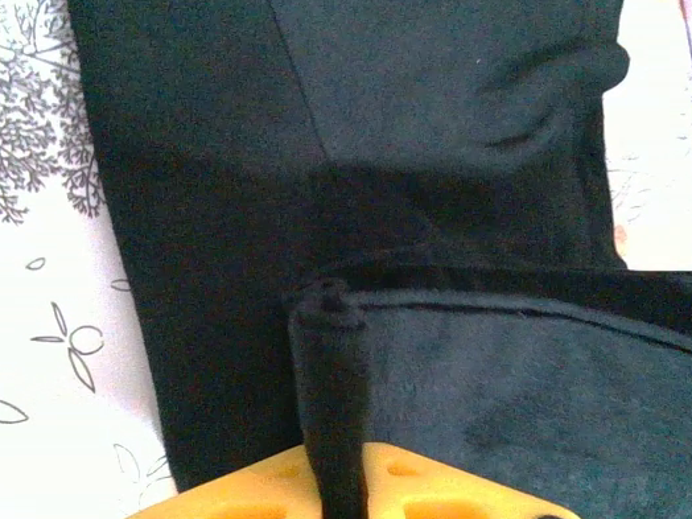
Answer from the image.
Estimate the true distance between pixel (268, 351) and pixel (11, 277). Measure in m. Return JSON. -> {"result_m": 0.063}
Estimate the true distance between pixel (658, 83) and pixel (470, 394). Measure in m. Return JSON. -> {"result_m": 0.287}
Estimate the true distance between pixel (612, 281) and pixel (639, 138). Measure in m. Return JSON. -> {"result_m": 0.173}
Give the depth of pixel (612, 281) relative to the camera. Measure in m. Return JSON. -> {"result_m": 0.185}
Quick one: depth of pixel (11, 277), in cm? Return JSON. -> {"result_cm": 10.5}
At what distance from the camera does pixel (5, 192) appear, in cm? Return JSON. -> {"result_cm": 10.7}
